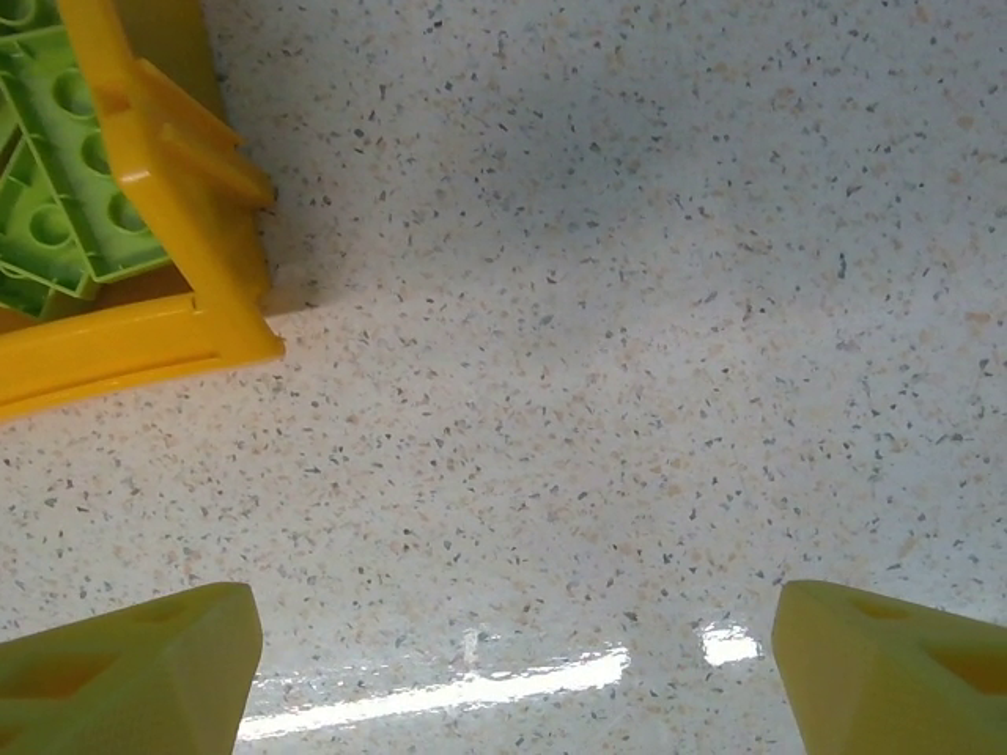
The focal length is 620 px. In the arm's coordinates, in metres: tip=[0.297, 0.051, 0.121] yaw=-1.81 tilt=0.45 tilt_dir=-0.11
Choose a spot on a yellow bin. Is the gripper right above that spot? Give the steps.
Yellow bin: pixel (186, 318)
Where the gripper would land: (533, 482)
Gap right in the picture ≈ -0.092 m
Gap up in the picture ≈ 0.052 m
Picture right, in the arm's axes = (cos(yaw), sin(yaw)) = (cos(-1.81), sin(-1.81)) = (-0.237, -0.972)
Picture up, in the arm's axes = (-sin(yaw), cos(yaw)) = (0.972, -0.237)
Move = gap right · picture right + gap up · picture up = -0.092 · (-0.237, -0.972) + 0.052 · (0.972, -0.237) = (0.072, 0.077) m
Goal = tip + move = (0.297, 0.051) + (0.072, 0.077) = (0.369, 0.128) m
Length of the move = √(0.072² + 0.077²) = 0.105 m
Lined up (within 0.02 m)? 0.105 ≥ 0.02, so no
